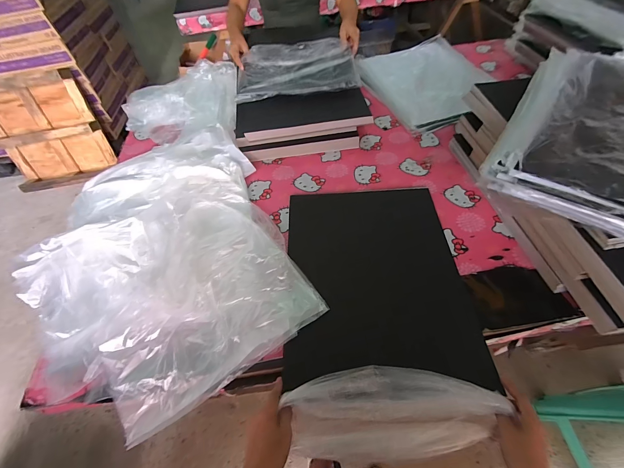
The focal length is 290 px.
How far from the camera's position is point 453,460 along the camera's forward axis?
1.184 m

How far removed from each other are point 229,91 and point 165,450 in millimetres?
1559

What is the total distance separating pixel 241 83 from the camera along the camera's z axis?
0.976 m

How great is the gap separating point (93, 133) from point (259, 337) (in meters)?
2.487

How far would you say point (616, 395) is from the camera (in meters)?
1.007

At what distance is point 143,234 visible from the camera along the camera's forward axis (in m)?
0.631

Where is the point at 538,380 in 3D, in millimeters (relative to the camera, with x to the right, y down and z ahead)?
(1036, 673, 1326)

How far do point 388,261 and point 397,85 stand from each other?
76.0 centimetres

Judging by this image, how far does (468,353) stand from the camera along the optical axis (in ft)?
1.904

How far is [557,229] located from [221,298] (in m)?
0.687

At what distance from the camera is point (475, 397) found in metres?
0.455

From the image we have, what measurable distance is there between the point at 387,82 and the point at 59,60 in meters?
2.318

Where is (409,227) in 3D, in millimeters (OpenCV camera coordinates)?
(250, -18, 740)

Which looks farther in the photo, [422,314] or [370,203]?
[370,203]

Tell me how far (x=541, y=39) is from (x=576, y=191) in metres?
0.937

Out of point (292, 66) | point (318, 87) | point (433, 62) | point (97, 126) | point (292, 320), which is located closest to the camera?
point (292, 320)

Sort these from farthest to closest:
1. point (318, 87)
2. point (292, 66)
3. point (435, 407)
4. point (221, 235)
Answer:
point (292, 66), point (318, 87), point (221, 235), point (435, 407)

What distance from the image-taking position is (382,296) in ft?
2.213

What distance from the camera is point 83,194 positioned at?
821 millimetres

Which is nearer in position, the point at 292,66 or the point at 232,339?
the point at 232,339

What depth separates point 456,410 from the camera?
18.25 inches

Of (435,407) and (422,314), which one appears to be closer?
(435,407)

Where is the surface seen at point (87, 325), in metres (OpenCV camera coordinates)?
(-0.483, 0.198, 0.623)
